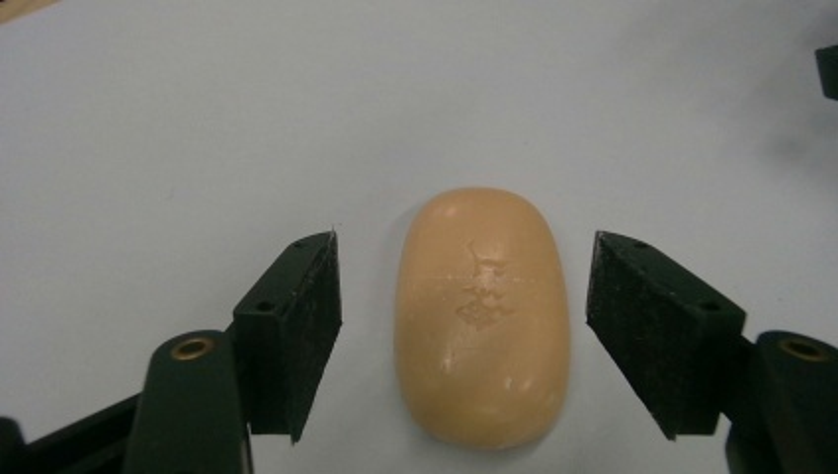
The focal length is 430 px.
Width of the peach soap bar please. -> 5.5 cm
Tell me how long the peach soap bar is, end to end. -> 8.6 cm
